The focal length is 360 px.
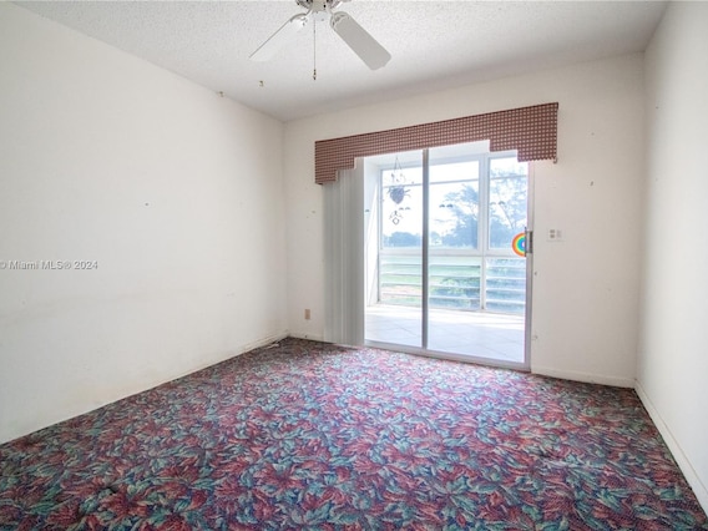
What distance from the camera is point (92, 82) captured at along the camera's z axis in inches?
90.2

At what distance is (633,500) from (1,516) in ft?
8.72

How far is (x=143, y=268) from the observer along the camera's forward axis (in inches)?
104

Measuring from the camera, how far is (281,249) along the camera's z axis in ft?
13.5

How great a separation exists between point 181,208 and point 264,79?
129 centimetres

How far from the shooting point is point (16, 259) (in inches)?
76.7

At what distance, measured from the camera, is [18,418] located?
1.97m

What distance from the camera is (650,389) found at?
239 cm

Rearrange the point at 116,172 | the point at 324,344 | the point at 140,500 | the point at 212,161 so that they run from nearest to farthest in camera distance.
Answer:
1. the point at 140,500
2. the point at 116,172
3. the point at 212,161
4. the point at 324,344

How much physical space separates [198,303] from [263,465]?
174cm

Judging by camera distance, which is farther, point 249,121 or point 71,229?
point 249,121

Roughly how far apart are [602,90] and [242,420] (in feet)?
11.4

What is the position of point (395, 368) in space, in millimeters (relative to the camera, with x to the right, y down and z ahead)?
(362, 911, 3198)

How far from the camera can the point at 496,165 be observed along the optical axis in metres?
5.63

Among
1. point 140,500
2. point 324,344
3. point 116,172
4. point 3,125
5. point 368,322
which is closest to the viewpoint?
point 140,500

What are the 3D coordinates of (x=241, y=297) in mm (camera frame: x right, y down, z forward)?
(-1146, 322, 3567)

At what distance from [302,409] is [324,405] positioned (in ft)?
0.52

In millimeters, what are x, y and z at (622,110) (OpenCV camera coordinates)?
(1950, -1130, 2719)

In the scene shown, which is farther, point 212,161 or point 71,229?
point 212,161

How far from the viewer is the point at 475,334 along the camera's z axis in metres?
4.31

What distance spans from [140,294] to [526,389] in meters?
2.99

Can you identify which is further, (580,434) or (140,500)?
(580,434)

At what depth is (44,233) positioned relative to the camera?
2.07 metres
